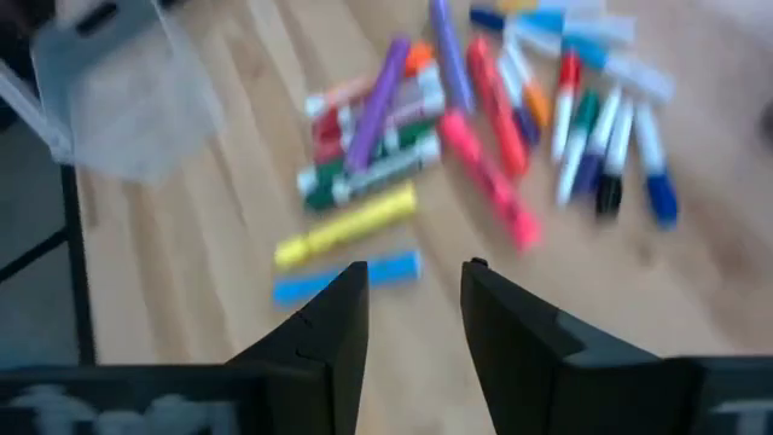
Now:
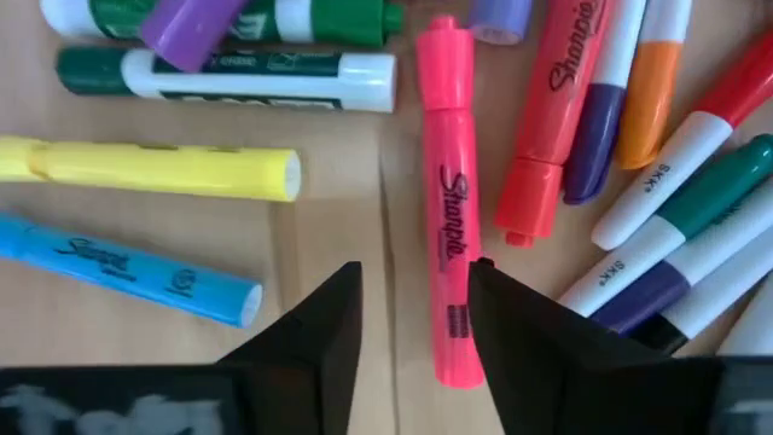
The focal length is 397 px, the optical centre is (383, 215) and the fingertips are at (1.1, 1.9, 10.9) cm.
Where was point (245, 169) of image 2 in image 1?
[393, 202]
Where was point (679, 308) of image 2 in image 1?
[605, 166]
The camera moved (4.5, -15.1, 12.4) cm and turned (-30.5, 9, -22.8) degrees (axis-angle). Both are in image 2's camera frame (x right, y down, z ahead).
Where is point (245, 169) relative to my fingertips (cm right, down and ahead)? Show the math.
Match in image 1: (393, 202)
Lens distortion: small
Without the rotation = (393, 202) rotated by (30.5, -9, 22.8) degrees = (380, -39)
Parallax in y = -39 - 169 = -208 px
Pixels from centre = -39 - 215 = -254 px
Depth = (focal length * move down - pixels from centre * move ahead) / parallax = (397 * (-15.1) - (-254) * 12.4) / (-208) = (-5994.7 - (-3149.6)) / (-208) = -2845.1 / (-208) = 13.7 cm
Right of the camera = (x - centre x) * depth / focal length = (245 - 383) * 13.7 / 397 = -4.8 cm
Down from the camera = (y - centre y) * depth / focal length = (169 - 215) * 13.7 / 397 = -1.6 cm
From the fingertips = (right, down, depth) - fingertips = (-4.8, -1.6, 13.7) - (1.1, 1.9, 10.9) = (-5.9, -3.5, 2.8) cm
Between the fingers? no
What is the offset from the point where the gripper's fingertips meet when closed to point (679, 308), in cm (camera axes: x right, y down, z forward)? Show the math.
Match in image 1: (605, 166)
Lens distortion: small
Without the rotation = (605, 166) rotated by (30.5, -9, 22.8) degrees = (603, 29)
Parallax in y = 29 - 308 = -279 px
Pixels from centre = 29 - 215 = -186 px
Depth = (focal length * move down - pixels from centre * move ahead) / parallax = (397 * (-15.1) - (-186) * 12.4) / (-279) = (-5994.7 - (-2306.4)) / (-279) = -3688.3 / (-279) = 13.2 cm
Right of the camera ~ 10.0 cm
Down from the camera ~ 3.2 cm
From the fingertips = (right, down, depth) - fingertips = (10.0, 3.2, 13.2) - (1.1, 1.9, 10.9) = (8.9, 1.3, 2.3) cm
Between the fingers? no
